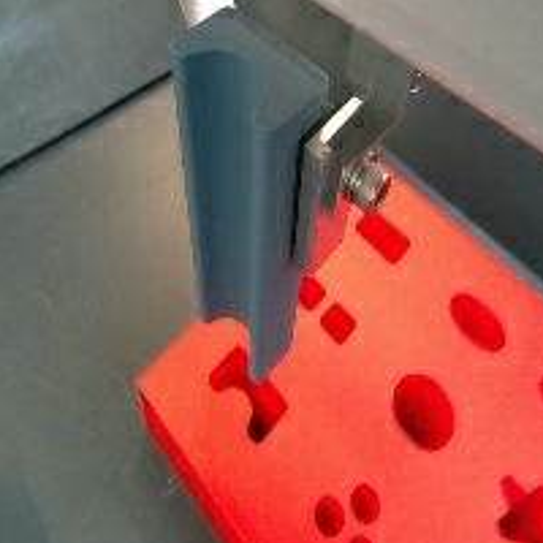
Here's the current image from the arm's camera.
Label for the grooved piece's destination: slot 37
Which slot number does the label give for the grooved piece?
Slot 37

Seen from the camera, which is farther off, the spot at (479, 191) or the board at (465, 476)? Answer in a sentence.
Between the spot at (479, 191) and the board at (465, 476), the object deeper in the scene is the spot at (479, 191).

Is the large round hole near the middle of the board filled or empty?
The large round hole is empty.

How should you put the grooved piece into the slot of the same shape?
Line up its curved sides with the slot's outline, then lower it slowly and ease off if it catches.

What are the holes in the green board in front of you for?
The board with holes is red, not green, and its holes look shaped to take matching pieces.

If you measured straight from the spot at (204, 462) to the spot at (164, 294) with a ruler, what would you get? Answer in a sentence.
The distance from the spot at (204, 462) to the spot at (164, 294) is 13.1 cm.

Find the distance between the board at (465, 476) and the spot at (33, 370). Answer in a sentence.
The 3D distance between the board at (465, 476) and the spot at (33, 370) comes to 27.6 cm.

